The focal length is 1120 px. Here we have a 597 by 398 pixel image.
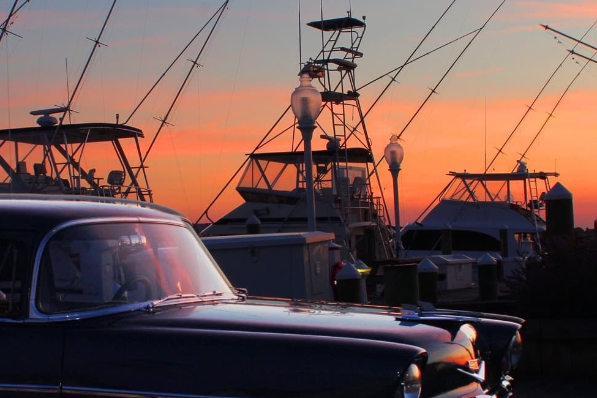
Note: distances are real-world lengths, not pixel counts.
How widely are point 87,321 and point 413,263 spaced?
24.7 ft

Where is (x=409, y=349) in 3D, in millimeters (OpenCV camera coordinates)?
(470, 643, 4780)

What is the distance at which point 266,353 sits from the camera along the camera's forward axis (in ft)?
15.8

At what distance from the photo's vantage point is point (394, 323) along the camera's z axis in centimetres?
535

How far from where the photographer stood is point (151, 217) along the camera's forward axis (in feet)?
19.9

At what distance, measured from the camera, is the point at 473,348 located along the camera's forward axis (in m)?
5.49

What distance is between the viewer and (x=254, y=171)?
32.0 m

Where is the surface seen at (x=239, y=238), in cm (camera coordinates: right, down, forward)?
(-67, 45, 1267)

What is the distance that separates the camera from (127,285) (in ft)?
18.1

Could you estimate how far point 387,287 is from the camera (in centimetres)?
1265

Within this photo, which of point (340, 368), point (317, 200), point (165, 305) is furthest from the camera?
point (317, 200)

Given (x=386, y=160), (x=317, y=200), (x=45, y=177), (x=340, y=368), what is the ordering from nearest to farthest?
(x=340, y=368)
(x=386, y=160)
(x=45, y=177)
(x=317, y=200)

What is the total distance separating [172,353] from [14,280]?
94 cm

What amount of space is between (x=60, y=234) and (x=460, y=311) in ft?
7.91

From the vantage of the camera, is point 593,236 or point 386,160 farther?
point 386,160

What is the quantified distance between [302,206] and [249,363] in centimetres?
2584

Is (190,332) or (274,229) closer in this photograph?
(190,332)

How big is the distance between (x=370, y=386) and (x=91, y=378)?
1276 millimetres

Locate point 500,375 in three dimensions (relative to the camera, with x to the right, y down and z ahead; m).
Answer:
(1.03, 0.91, 5.78)

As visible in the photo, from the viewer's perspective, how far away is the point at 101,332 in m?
5.11

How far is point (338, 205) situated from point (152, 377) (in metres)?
25.2

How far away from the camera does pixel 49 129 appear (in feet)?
81.0
